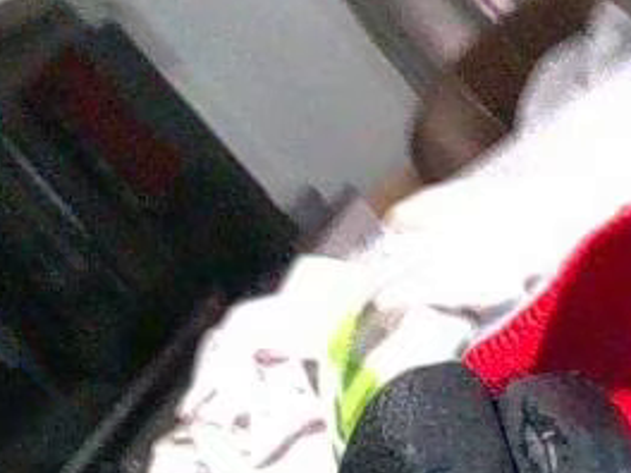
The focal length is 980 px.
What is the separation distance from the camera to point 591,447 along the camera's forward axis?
71 mm

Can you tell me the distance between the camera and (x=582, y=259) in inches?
3.63

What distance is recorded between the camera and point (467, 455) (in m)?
0.072

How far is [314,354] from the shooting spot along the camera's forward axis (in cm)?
92.1

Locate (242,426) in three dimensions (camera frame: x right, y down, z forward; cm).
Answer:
(-6.8, 17.8, 89.4)

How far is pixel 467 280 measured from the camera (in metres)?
0.844

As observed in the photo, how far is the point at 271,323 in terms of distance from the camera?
96.7 centimetres

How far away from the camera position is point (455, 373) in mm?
87

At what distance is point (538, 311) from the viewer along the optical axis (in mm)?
93

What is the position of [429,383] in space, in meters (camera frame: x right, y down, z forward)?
(0.010, 0.013, 0.086)

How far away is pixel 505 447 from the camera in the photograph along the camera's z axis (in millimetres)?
75

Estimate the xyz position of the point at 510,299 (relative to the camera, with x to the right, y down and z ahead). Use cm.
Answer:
(16.7, 5.5, 81.7)
